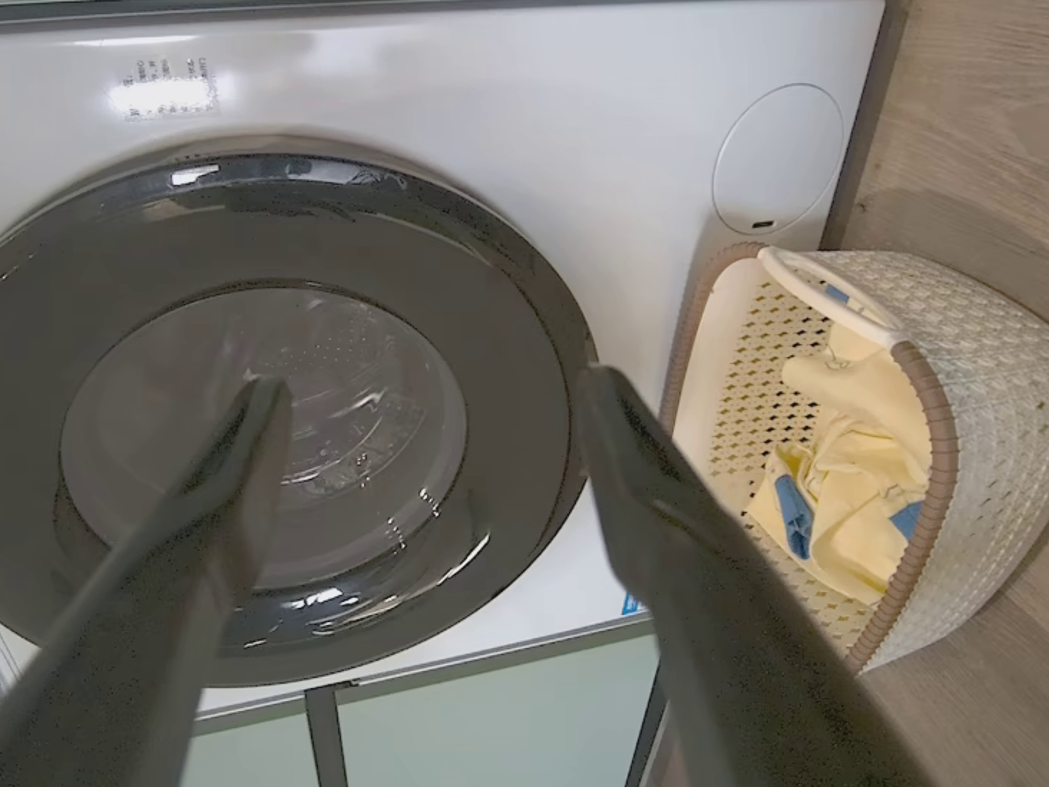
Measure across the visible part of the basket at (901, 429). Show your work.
Actual span ≈ 24.1 cm
Endpoints: (754, 243), (1012, 570)
Apparent span = √((1012 − 754)² + (570 − 243)²) = 417 px
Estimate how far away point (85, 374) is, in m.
0.456
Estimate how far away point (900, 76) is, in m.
0.504
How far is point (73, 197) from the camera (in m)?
0.371
